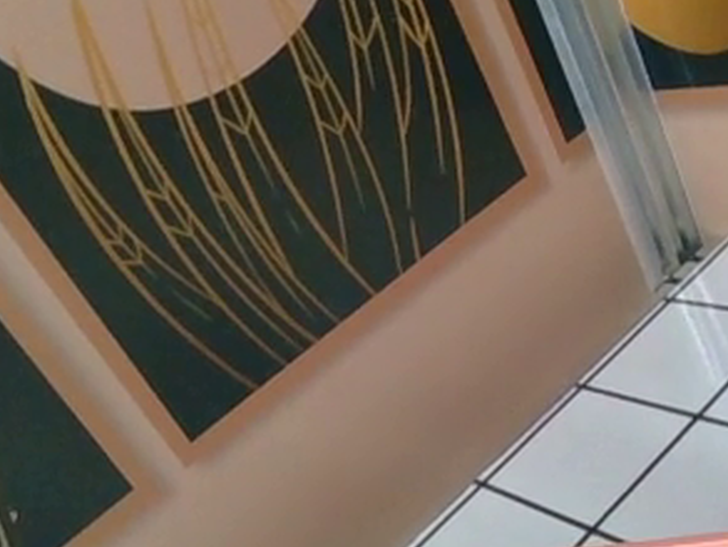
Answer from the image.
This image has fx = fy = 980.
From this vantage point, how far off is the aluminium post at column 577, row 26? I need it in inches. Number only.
28.1
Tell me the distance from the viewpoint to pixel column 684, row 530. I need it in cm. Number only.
49.3
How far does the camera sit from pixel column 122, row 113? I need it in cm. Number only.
57.1
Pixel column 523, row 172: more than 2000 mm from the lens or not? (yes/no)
no
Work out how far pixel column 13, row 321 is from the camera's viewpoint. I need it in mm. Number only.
548
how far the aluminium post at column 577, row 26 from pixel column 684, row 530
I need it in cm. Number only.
38.1
